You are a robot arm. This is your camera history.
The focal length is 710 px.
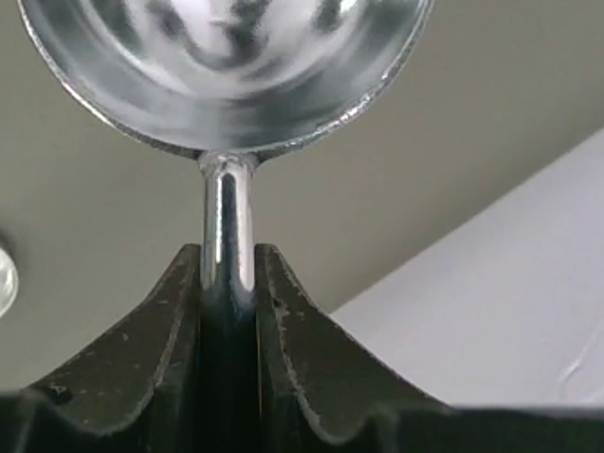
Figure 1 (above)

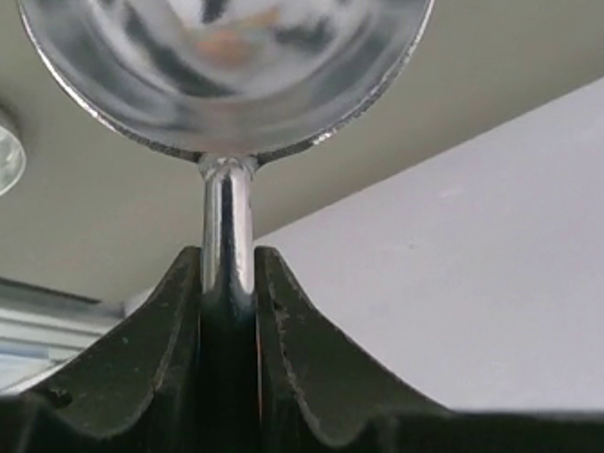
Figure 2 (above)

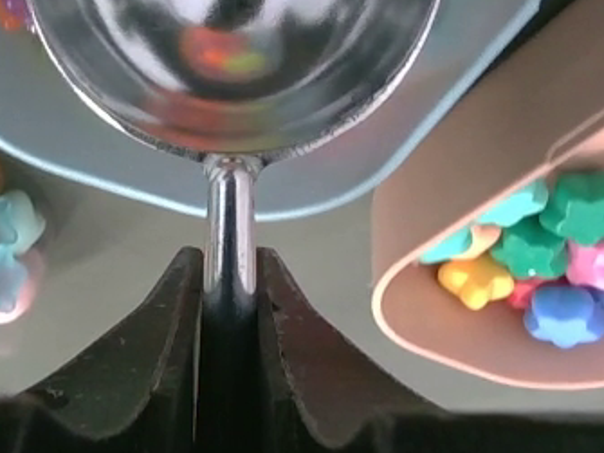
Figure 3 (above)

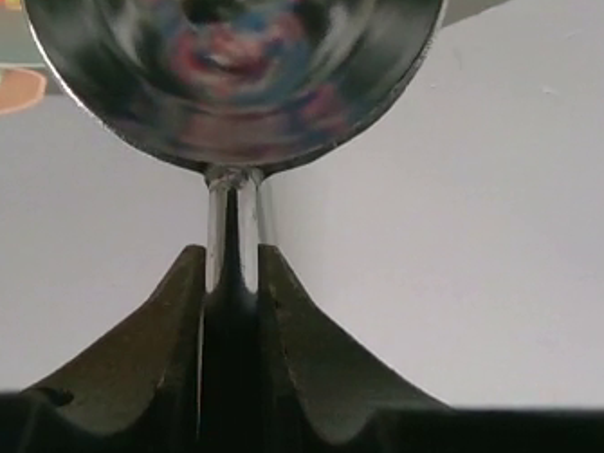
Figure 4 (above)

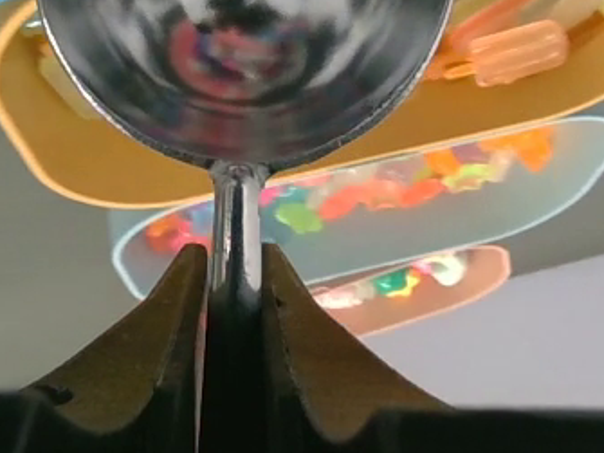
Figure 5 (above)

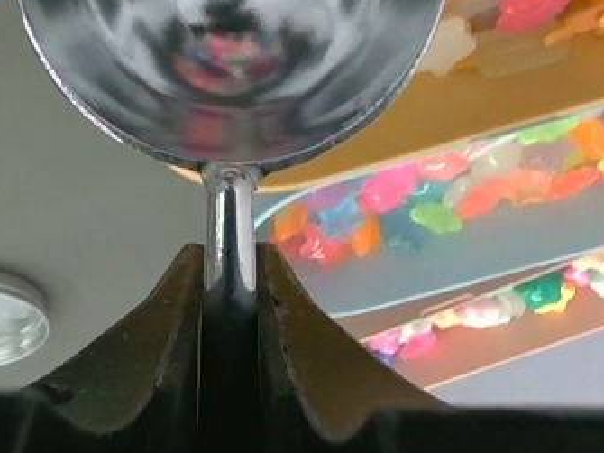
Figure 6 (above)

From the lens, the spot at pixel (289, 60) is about 0.106 m away.
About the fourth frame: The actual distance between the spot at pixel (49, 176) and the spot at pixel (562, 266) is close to 0.399 m.
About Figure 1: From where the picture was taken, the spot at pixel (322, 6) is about 0.101 m away.
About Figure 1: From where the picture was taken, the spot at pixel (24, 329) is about 0.441 m away.
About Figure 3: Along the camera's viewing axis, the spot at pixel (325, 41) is 0.103 m out.
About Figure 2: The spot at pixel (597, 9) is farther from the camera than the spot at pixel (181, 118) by 0.252 m.
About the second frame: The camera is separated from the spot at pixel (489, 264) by 0.483 m.
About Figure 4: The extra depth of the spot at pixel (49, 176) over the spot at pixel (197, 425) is 0.473 m.
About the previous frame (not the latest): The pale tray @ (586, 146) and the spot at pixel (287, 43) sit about 0.205 m from each other.
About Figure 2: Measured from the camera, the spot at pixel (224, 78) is 0.099 m away.
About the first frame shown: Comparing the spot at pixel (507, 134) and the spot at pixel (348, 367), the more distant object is the spot at pixel (507, 134).
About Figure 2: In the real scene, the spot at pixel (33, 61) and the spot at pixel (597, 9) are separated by 0.269 m, point to point.
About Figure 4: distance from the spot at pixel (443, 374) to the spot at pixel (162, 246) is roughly 0.264 m
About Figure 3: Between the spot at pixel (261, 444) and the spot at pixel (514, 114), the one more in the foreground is the spot at pixel (261, 444).
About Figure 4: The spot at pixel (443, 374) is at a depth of 0.563 m.
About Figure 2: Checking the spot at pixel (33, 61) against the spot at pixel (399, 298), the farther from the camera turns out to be the spot at pixel (399, 298).
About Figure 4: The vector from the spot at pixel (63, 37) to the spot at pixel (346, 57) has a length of 0.044 m.
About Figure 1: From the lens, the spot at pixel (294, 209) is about 0.465 m away.
